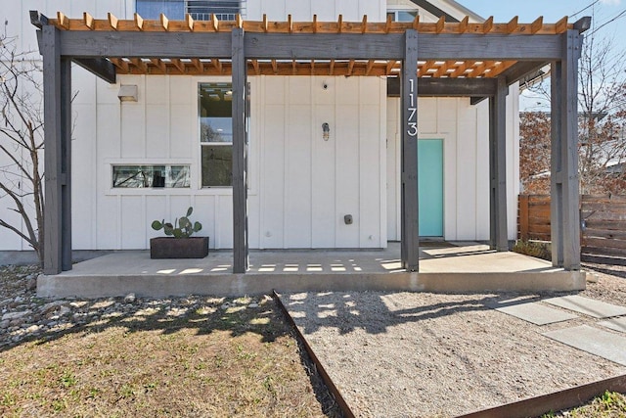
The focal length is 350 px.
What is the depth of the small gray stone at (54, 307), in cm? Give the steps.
Opposite edges: (41, 311), (64, 302)
Real size ≈ 25.3 cm
Size in pixels = √((64 − 41)² + (311 − 302)²) = 25 px
Distance from the camera = focal length × real size ÷ size in pixels = 350 × 25.3 ÷ 25 = 354.2 cm
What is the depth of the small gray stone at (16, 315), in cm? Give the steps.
Opposite edges: (1, 318), (31, 312)
Real size ≈ 29.5 cm
Size in pixels = √((31 − 1)² + (318 − 312)²) = 31 px
Distance from the camera = focal length × real size ÷ size in pixels = 350 × 29.5 ÷ 31 = 333.1 cm
